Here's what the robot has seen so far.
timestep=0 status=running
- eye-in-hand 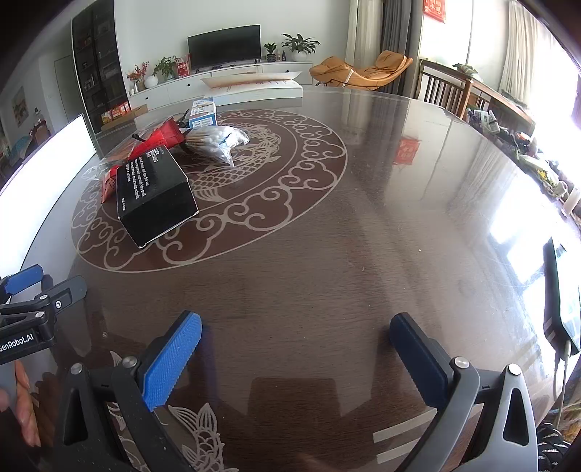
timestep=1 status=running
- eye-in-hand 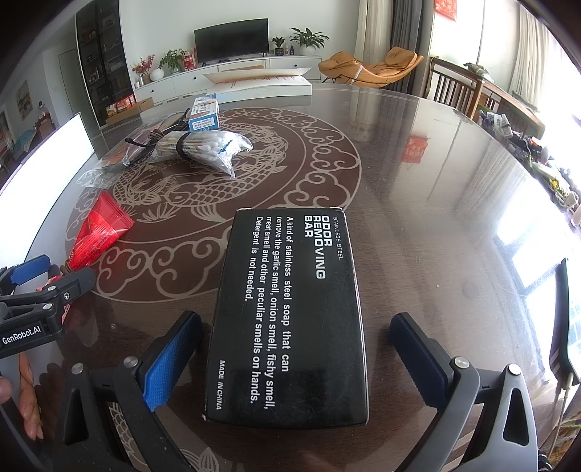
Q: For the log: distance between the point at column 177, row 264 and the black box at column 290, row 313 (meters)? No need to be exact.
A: approx. 0.10 meters
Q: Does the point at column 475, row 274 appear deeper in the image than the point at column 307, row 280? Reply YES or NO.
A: YES
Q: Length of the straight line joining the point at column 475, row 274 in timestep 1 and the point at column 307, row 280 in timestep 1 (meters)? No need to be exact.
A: approx. 0.14 meters
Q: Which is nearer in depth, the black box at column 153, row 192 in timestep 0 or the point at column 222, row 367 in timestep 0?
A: the point at column 222, row 367 in timestep 0
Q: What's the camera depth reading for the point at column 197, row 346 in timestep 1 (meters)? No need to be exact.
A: approx. 0.11 meters
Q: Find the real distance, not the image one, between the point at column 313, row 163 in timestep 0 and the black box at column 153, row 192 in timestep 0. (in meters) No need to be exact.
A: approx. 0.15 meters
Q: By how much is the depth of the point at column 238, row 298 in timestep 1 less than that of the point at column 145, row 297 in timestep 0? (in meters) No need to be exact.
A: 0.03 meters
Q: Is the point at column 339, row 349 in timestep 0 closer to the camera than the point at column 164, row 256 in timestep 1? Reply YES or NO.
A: YES
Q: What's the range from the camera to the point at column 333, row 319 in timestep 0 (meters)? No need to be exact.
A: approx. 0.12 meters
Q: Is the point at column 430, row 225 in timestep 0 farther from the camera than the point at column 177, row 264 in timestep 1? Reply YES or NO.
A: YES
